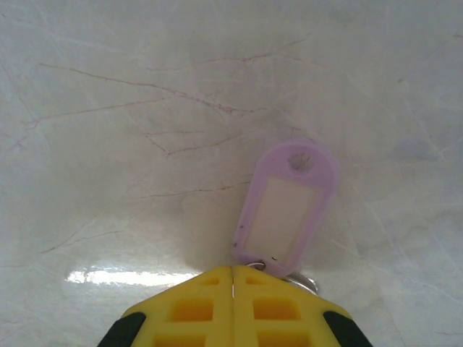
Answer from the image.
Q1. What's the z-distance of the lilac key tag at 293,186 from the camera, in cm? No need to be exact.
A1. 9 cm

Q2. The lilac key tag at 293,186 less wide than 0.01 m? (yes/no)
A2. No

